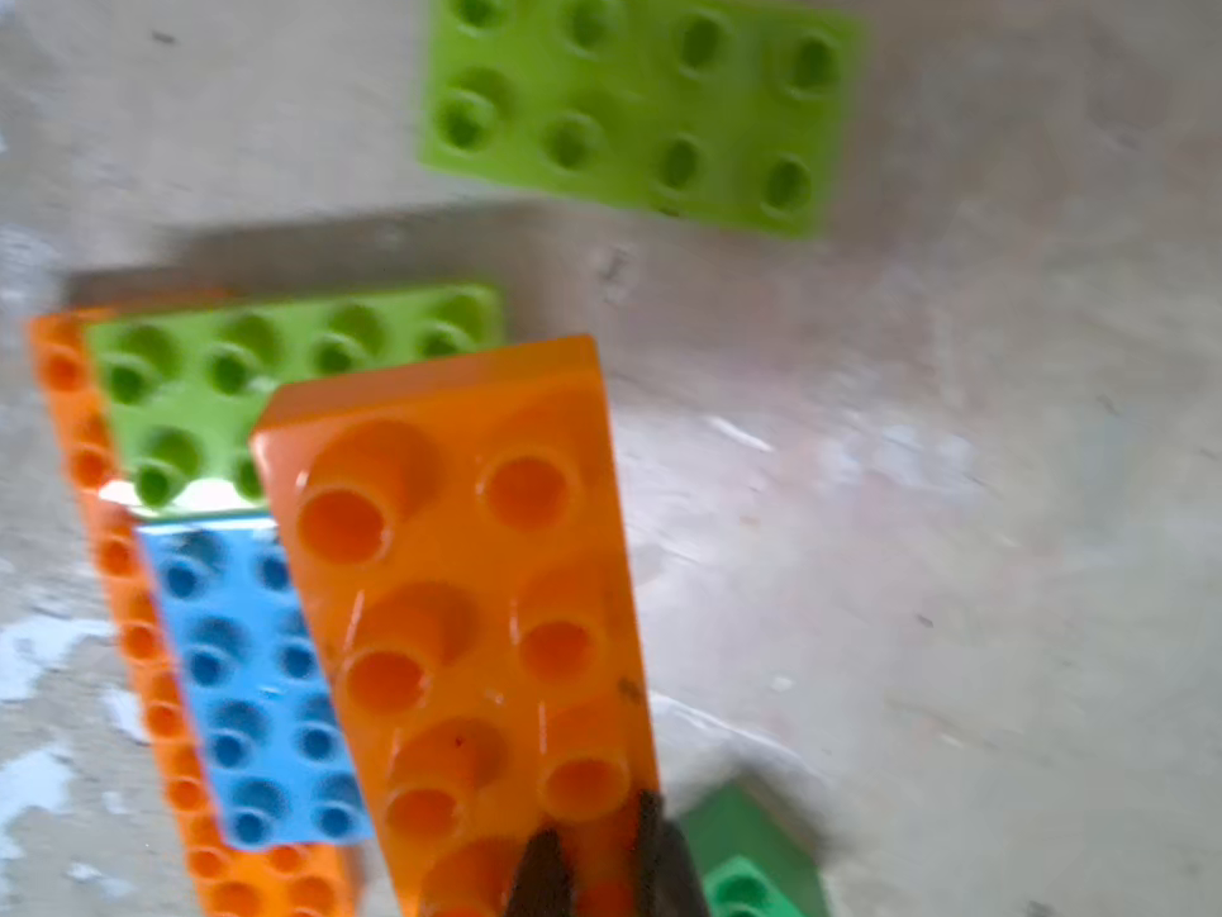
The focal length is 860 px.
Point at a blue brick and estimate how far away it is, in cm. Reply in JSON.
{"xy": [239, 688], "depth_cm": 15.2}
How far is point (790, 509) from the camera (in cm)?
16.0
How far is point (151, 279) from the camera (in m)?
0.149
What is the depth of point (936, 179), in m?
0.141
